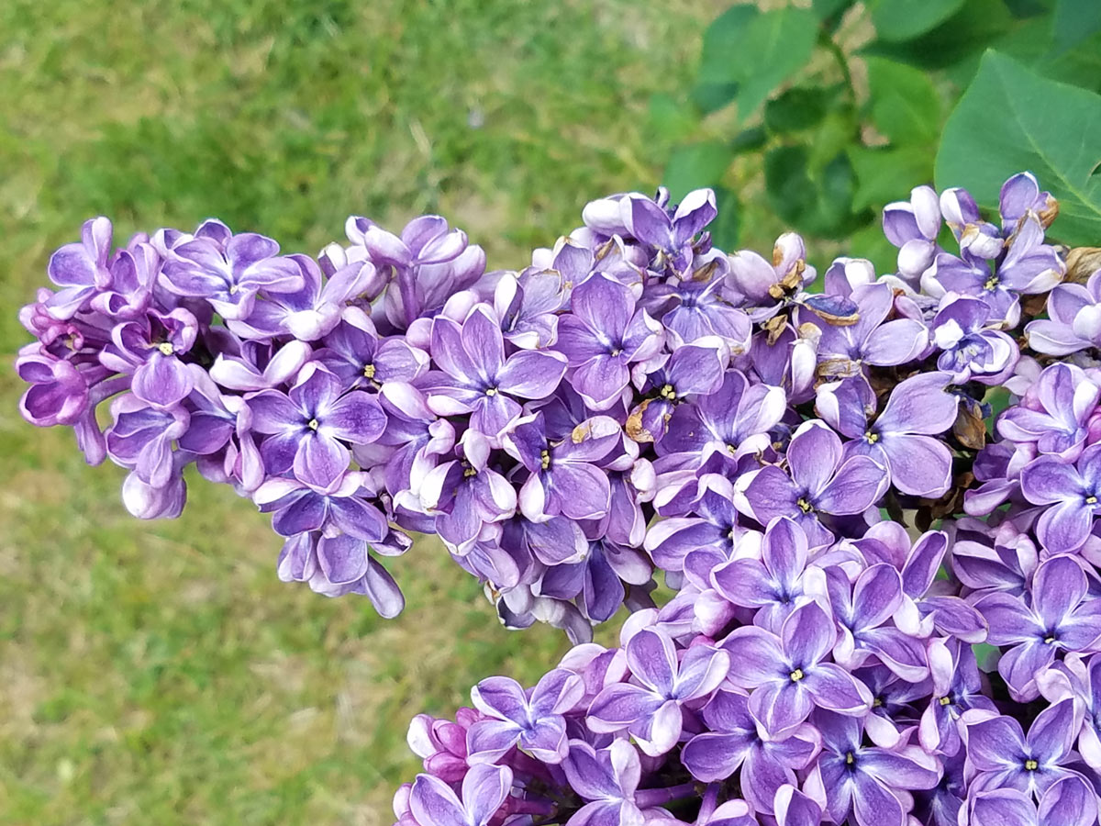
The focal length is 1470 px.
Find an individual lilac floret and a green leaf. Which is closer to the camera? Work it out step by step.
Individual lilac floret: pixel (793, 672), depth ≈ 20.4 cm
Green leaf: pixel (756, 50), depth ≈ 38.0 cm
Compare the depths: 20.4 < 38.0
Closer: individual lilac floret
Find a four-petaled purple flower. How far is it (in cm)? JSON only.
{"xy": [657, 690], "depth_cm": 20.9}
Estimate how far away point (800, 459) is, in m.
0.22
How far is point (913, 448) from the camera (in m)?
0.22
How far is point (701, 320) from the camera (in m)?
0.23
